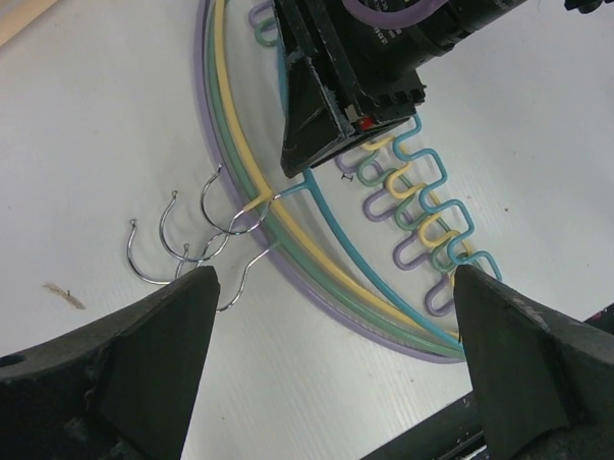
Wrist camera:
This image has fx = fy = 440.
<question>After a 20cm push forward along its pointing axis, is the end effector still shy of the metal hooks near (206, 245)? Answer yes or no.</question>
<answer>No.</answer>
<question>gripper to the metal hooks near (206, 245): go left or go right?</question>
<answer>Left.</answer>
